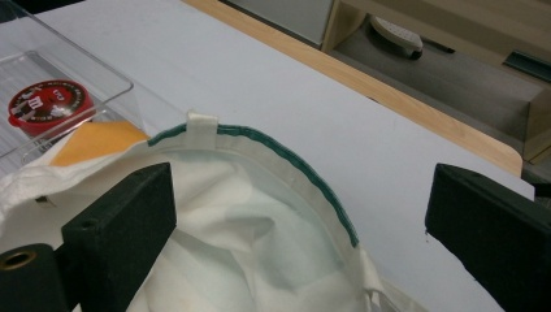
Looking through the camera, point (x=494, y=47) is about 45.6 inches away.
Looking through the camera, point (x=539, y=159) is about 50.4 inches away.
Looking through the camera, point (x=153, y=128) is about 14.2 inches away.
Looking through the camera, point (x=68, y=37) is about 18.0 inches away.
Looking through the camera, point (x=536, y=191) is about 43.0 inches away.
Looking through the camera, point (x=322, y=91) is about 18.0 inches away.
